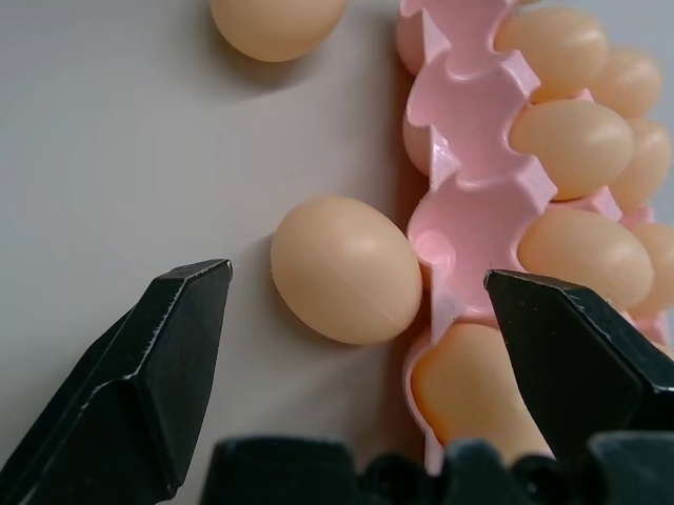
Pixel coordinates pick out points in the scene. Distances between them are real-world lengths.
| measured distance pixel 579,369 to pixel 171,336 | 6.7 centimetres |
| proximity winner pixel 475,149 vs pixel 579,369 | pixel 579,369 |
| farther object (pixel 459,425 | pixel 171,336) | pixel 459,425 |
